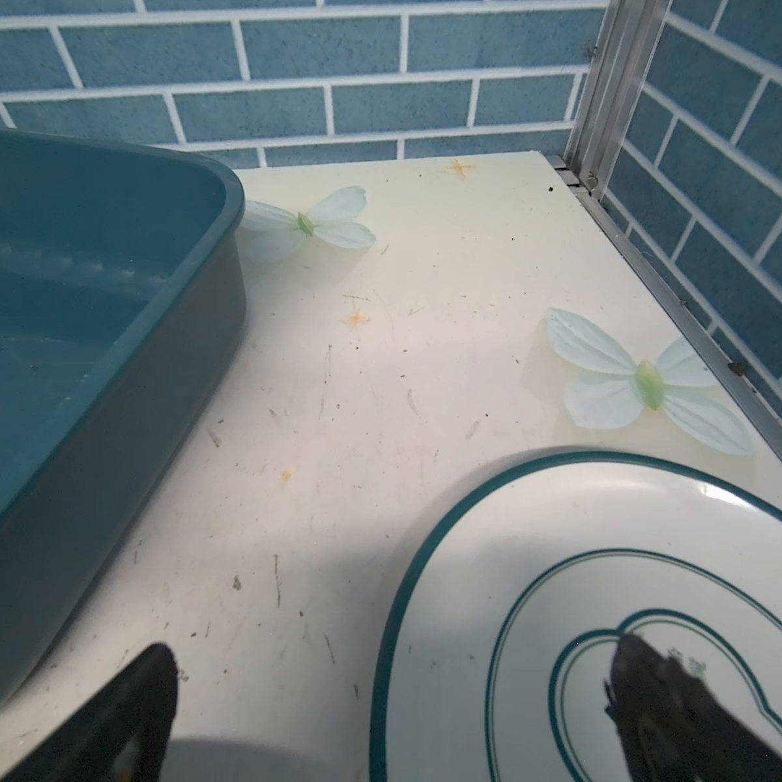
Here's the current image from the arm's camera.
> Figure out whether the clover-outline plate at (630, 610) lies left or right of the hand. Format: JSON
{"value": "right"}
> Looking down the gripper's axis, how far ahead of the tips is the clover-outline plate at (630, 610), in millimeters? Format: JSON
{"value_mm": 50}
